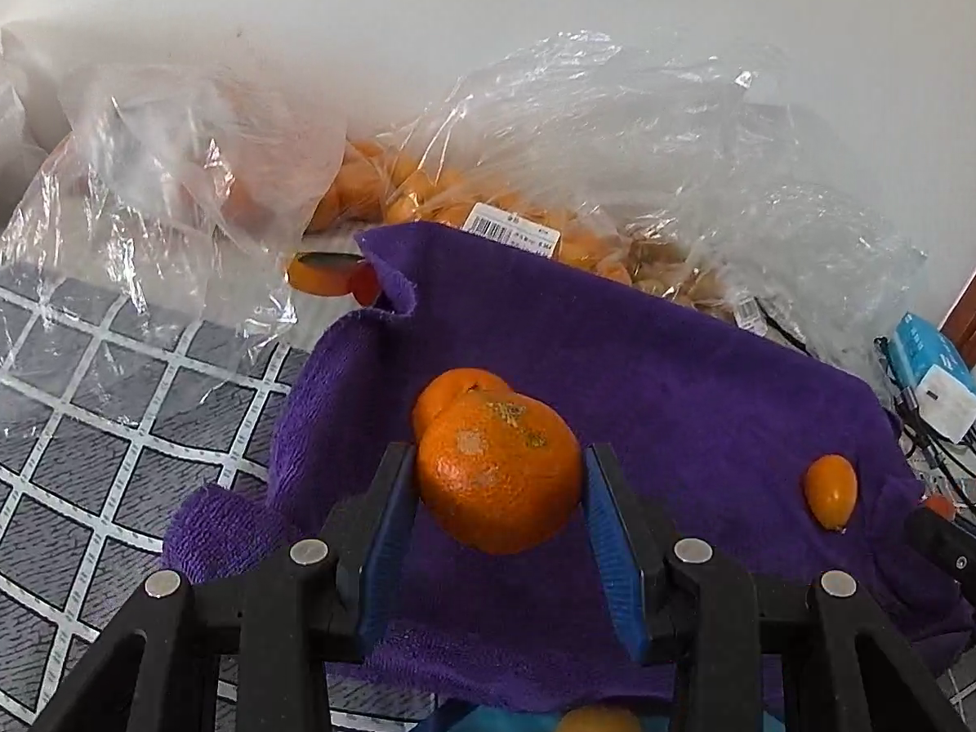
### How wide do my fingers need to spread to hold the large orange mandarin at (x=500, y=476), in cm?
Approximately 3.7 centimetres

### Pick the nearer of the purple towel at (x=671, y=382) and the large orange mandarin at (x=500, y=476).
The large orange mandarin

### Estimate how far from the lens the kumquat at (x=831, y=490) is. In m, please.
Approximately 0.211 metres

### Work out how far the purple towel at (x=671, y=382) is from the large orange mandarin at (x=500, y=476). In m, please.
Approximately 0.198 metres

